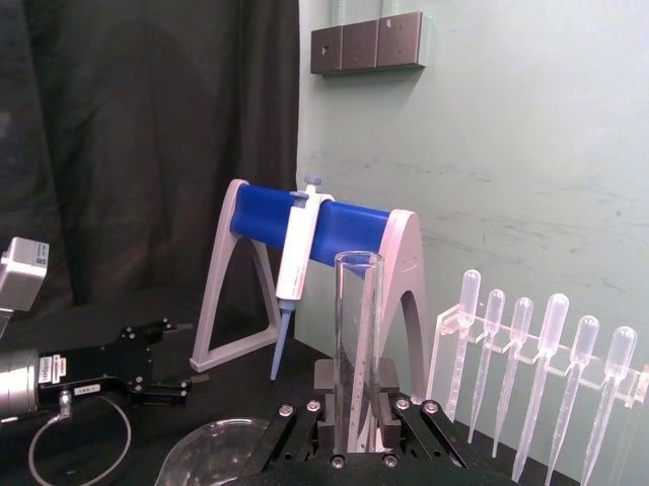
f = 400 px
### What's the camera's distance to the spot at (x=373, y=198) in m? Tell me briefly.
Estimated at 0.894 meters.

### Please determine whether the spot at (x=67, y=322) is closer to the camera than the spot at (x=189, y=165). (yes/no)
yes

### Could you estimate how far the spot at (x=94, y=353) is from the camera in m? Answer in a sentence.
It's 0.398 meters away.

### How far does the camera sit from the spot at (x=111, y=239) in m? Answer in a sentence.
It's about 0.787 meters away.

### Is the distance from the camera to the spot at (x=605, y=226) greater than the distance to the spot at (x=188, y=299)? (yes/no)
no

### What is the true 3D distance from the spot at (x=189, y=165) to the spot at (x=111, y=239) in m? Tell me briefly.
Approximately 0.219 meters.

